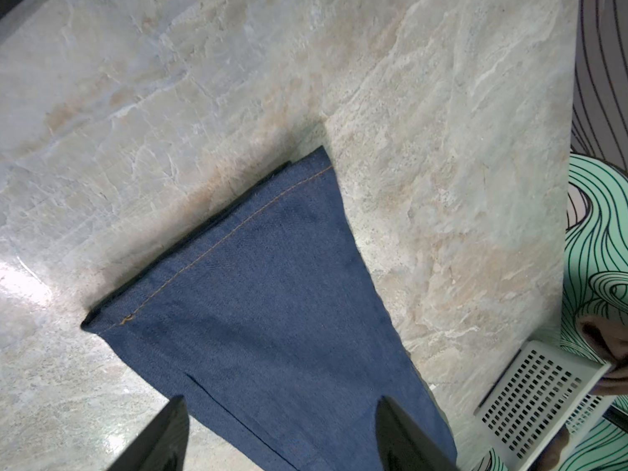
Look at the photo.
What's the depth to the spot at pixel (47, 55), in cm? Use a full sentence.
Measured from the camera, the spot at pixel (47, 55) is 11.3 centimetres away.
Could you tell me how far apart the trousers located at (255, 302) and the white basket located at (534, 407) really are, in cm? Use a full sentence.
The segment joining the trousers located at (255, 302) and the white basket located at (534, 407) has a length of 57.2 centimetres.
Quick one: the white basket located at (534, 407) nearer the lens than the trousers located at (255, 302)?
No
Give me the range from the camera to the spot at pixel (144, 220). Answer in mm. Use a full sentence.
The range from the camera to the spot at pixel (144, 220) is 155 millimetres.
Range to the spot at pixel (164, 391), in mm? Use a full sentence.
Looking through the camera, the spot at pixel (164, 391) is about 196 millimetres away.
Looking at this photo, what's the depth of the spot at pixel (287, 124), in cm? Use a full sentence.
Along the camera's viewing axis, the spot at pixel (287, 124) is 18.1 centimetres out.
